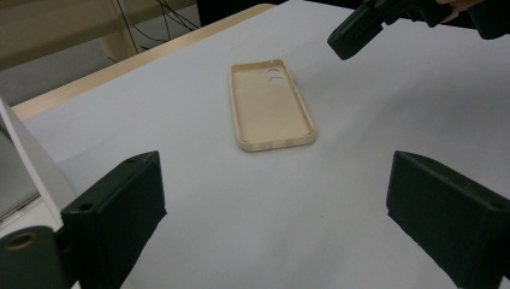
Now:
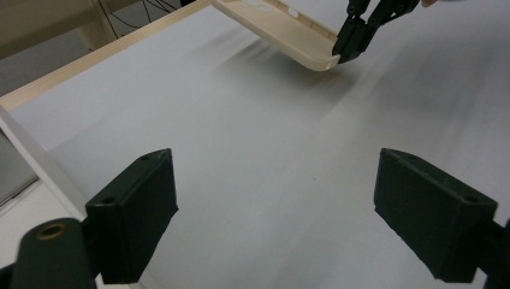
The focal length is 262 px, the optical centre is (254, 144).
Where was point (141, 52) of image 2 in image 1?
[158, 70]
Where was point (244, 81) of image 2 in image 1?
[256, 107]
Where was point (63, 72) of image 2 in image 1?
[81, 84]
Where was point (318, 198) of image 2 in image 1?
[323, 238]
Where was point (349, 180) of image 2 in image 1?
[357, 221]
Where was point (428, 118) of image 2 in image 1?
[442, 161]
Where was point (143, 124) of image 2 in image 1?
[153, 144]
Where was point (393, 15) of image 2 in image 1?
moved
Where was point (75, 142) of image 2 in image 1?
[84, 157]
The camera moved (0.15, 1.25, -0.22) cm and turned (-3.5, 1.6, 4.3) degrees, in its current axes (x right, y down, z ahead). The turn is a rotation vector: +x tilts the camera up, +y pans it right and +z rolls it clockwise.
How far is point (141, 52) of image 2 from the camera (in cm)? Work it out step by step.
Same point in image 1: (158, 70)
Lens distortion: small
Without the rotation = (158, 70) rotated by (3.5, -1.6, -4.3) degrees = (142, 59)
Disparity in y = 59 - 52 = 7 px, too small to triangulate
Depth by eye ≈ 39.4 cm
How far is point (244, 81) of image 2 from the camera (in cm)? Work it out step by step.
Same point in image 1: (256, 107)
Lens distortion: small
Without the rotation = (256, 107) rotated by (3.5, -1.6, -4.3) degrees = (245, 91)
Disparity in y = 91 - 81 = 10 px
Pixels from centre = 91 - 144 = -53 px
Depth = (focal length × move down - pixels from centre × move ahead) / disparity = (262 × 1.25 - (-53) × (-0.22)) / 10 = (327.5 - 11.66) / 10 = 315.84 / 10 = 31.6 cm
